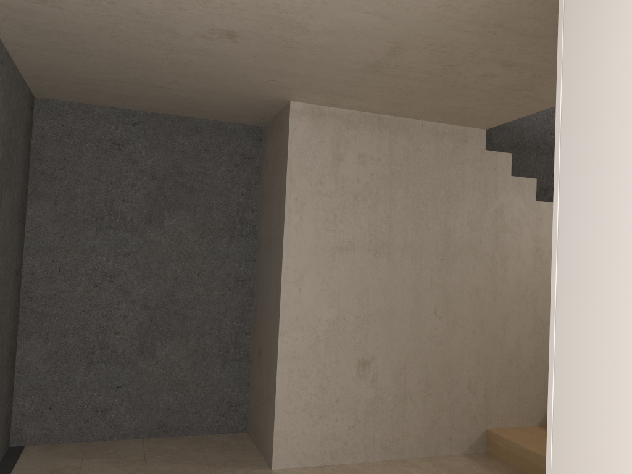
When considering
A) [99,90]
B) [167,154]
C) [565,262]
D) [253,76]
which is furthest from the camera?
[167,154]

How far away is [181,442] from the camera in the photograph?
4.10 meters

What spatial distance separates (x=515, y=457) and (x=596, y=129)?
320 cm

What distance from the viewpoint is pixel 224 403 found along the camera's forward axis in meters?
4.36

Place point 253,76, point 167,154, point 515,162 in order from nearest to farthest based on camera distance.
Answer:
point 253,76
point 167,154
point 515,162

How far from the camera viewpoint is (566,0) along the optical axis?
1.51 metres

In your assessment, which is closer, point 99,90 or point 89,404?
point 99,90

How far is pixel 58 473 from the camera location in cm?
344

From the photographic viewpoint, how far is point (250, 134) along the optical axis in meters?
4.49

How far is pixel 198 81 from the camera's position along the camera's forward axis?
3.45 meters

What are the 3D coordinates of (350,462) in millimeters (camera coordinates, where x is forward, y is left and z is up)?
(3843, -245, -1584)

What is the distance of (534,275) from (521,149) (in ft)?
5.07

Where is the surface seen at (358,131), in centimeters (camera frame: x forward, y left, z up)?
(393, -31, 76)

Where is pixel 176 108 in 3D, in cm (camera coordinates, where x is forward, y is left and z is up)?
(411, 104, 96)

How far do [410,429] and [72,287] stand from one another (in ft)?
8.82

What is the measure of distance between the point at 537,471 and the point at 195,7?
3.53 metres

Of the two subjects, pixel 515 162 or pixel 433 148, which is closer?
pixel 433 148

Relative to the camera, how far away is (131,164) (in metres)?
4.18

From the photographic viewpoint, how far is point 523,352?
435 cm

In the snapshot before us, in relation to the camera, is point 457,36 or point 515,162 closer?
point 457,36

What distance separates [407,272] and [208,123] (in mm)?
1957

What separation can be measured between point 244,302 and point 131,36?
2.30 meters

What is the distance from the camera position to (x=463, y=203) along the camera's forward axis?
4.20m
